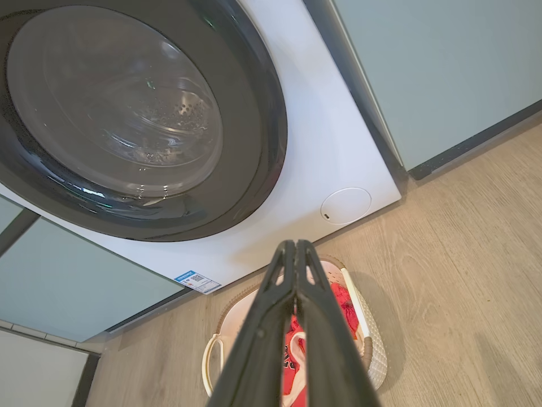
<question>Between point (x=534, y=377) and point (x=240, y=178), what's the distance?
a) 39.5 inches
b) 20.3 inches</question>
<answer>b</answer>
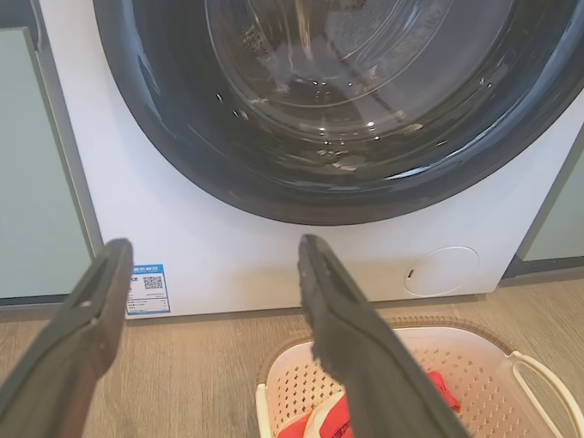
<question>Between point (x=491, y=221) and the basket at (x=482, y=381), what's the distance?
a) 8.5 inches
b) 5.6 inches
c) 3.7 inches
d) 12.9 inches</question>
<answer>a</answer>
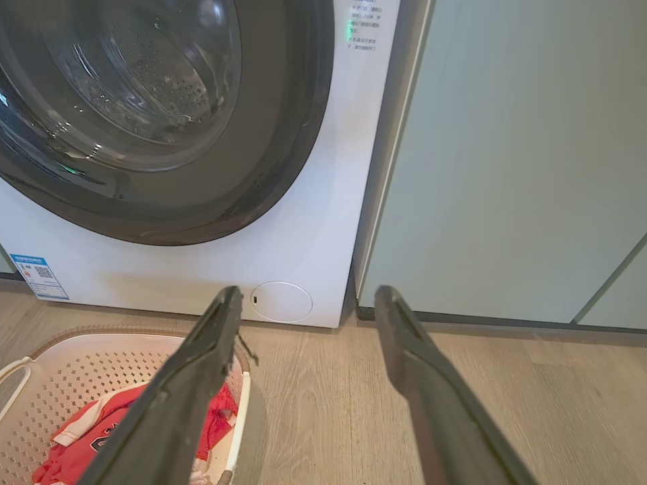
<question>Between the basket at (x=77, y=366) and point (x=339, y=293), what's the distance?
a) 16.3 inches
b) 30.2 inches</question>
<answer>a</answer>
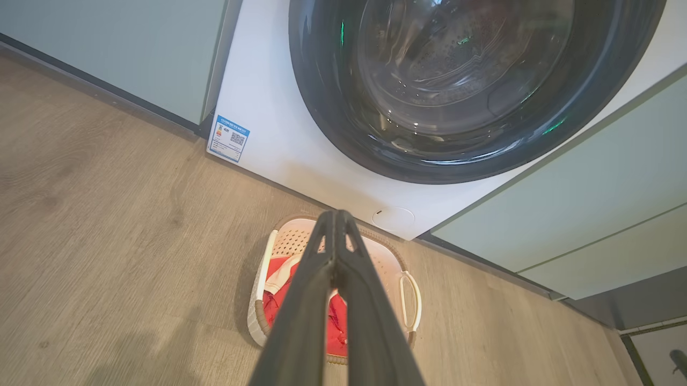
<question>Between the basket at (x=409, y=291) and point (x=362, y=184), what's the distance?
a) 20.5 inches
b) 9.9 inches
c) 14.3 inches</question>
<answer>b</answer>
